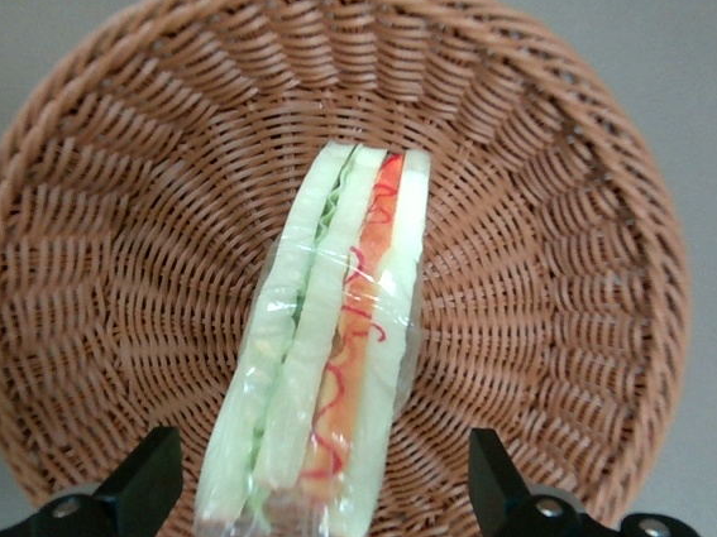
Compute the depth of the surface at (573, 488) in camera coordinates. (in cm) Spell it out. Twenty-one centimetres
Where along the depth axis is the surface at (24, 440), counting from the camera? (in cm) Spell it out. Twenty-one centimetres
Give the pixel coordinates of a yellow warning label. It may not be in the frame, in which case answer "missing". missing
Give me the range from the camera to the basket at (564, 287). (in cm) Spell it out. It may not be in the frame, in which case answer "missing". Twenty-three centimetres
